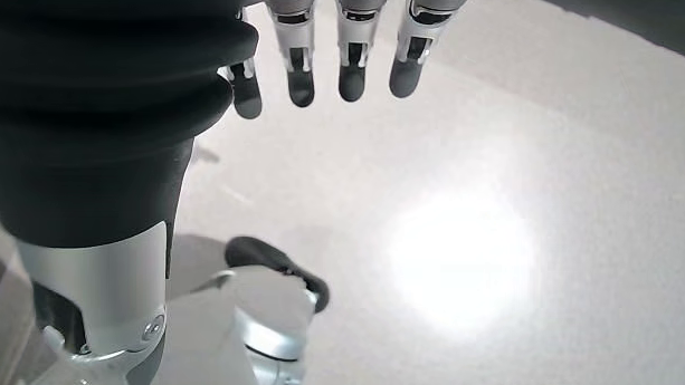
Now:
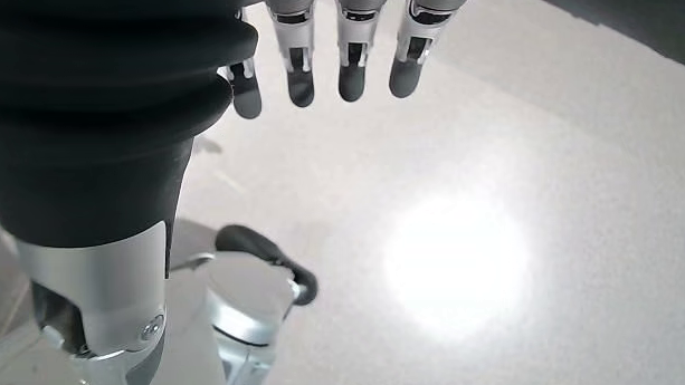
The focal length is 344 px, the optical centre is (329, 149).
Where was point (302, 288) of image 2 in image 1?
[317, 297]
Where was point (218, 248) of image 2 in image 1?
[230, 261]
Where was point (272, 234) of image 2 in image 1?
[280, 244]
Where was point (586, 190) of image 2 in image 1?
[587, 181]
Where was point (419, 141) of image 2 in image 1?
[421, 142]
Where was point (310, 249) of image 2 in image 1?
[318, 256]
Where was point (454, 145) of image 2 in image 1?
[455, 144]
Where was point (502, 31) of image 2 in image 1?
[495, 29]
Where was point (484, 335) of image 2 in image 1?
[497, 331]
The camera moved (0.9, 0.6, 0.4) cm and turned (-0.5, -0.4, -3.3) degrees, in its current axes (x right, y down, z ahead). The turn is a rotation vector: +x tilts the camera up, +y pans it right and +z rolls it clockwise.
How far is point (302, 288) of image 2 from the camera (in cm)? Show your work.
In image 1: (317, 297)
Lens distortion: small
Corrected for the turn = (317, 297) rotated by (0.5, 0.4, 3.3) degrees = (311, 293)
Shift in x = 311 - 302 = 9 px, too small to triangulate
Estimated depth ≈ 56.6 cm
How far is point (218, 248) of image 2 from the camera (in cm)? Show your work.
In image 1: (230, 261)
Lens distortion: small
Corrected for the turn = (230, 261) rotated by (0.5, 0.4, 3.3) degrees = (227, 252)
Shift in x = 227 - 218 = 9 px, too small to triangulate
Estimated depth ≈ 57.3 cm
